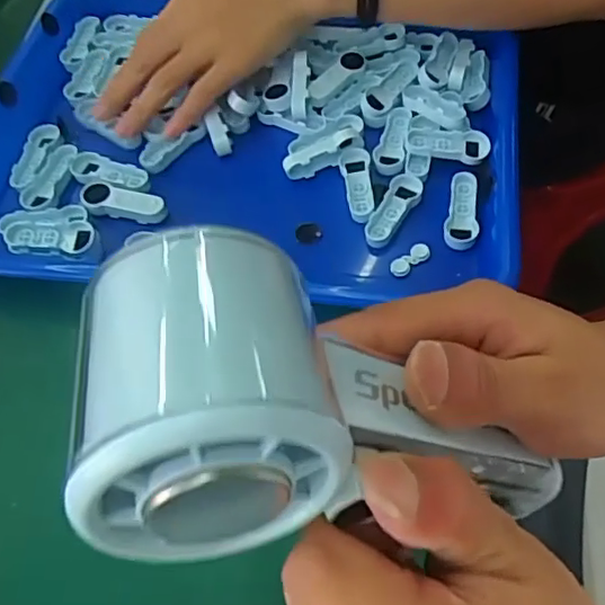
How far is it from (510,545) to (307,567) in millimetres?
51

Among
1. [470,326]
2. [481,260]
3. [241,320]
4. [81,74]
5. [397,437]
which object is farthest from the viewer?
[81,74]

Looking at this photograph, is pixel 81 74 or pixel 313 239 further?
pixel 81 74

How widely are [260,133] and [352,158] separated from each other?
66mm

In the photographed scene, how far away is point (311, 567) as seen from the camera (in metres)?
0.16

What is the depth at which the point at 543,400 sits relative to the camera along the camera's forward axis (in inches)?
7.38

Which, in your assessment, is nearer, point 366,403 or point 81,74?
point 366,403

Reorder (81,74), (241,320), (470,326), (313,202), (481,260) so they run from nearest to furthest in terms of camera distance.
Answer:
(241,320) < (470,326) < (481,260) < (313,202) < (81,74)

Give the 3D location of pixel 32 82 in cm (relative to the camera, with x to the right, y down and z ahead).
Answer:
(-17.4, -14.3, 43.2)

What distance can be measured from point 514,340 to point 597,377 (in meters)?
0.03

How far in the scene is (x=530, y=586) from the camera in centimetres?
15.8

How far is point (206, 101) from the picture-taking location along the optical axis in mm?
398

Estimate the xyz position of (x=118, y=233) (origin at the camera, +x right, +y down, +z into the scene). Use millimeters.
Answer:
(-107, -41, 392)

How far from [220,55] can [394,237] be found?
153 mm

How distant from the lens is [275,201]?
394mm

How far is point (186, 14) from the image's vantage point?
373mm

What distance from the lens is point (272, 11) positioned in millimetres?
376

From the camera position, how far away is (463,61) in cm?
42.0

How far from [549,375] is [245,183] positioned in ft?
0.85

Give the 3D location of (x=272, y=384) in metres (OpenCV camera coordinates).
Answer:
(-0.006, 0.017, 0.141)

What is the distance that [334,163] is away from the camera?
395 mm

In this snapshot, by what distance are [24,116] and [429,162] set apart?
10.12 inches

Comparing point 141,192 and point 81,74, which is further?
point 81,74
